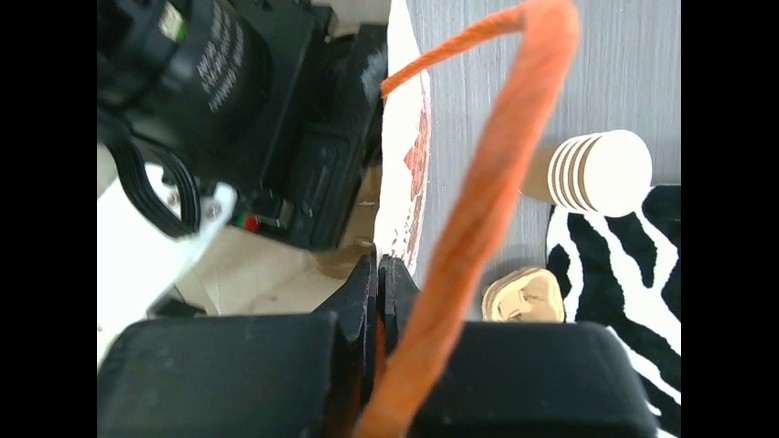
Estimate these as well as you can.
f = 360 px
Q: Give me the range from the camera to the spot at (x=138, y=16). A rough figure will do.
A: 86 mm
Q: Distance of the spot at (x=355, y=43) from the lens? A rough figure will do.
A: 155 mm
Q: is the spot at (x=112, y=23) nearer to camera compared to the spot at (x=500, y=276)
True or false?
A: true
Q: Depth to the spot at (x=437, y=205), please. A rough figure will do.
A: 468 mm
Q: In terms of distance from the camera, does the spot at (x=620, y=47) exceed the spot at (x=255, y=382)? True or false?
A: true
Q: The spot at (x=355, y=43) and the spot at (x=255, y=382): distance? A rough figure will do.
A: 154 mm
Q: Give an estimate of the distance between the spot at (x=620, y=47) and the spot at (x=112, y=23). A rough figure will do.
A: 624 mm
